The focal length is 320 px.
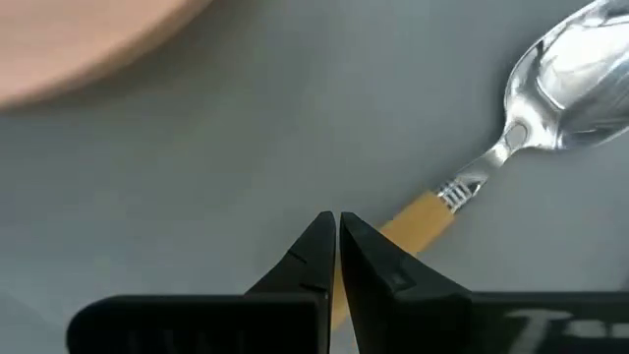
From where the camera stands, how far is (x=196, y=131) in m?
0.128

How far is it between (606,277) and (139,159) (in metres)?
0.192

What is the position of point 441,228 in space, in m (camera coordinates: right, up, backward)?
(0.046, -0.020, -0.121)

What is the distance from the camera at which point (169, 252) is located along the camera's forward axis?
132mm

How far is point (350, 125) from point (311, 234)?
0.054 metres

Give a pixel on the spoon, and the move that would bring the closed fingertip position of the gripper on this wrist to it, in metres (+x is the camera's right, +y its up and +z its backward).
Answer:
[550,79], offset (0.076, 0.055, -0.010)

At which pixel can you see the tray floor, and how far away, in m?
(198, 198), 0.130 m

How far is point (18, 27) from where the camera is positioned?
121 mm

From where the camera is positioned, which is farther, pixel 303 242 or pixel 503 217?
pixel 503 217

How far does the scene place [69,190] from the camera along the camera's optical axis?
131 mm

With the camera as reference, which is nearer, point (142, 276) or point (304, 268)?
point (304, 268)

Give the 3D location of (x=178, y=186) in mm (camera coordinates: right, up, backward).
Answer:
(-56, -4, -129)

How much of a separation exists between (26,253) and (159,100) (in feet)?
0.279

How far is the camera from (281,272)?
6.7cm

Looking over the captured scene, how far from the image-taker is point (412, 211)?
121 mm

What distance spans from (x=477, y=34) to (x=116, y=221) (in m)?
0.160

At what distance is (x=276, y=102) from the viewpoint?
0.126 m

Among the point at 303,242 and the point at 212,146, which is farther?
the point at 212,146

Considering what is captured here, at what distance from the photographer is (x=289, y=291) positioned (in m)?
0.060
